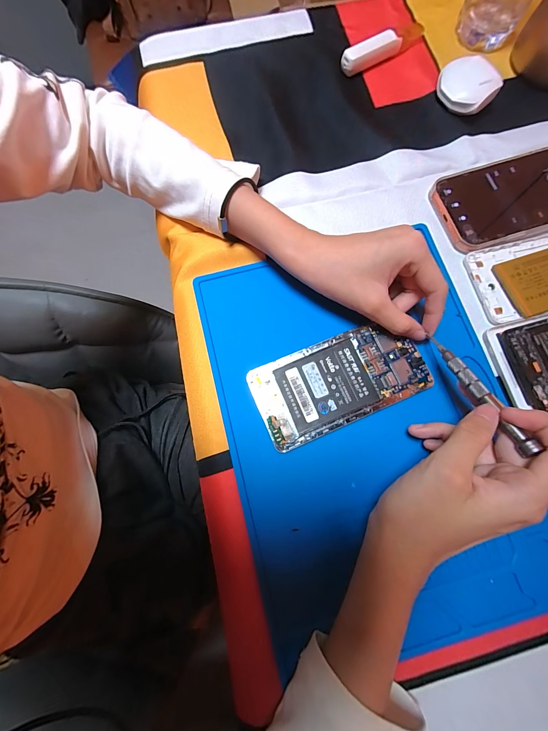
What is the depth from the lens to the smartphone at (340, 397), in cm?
23.8
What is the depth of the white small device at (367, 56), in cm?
31.0
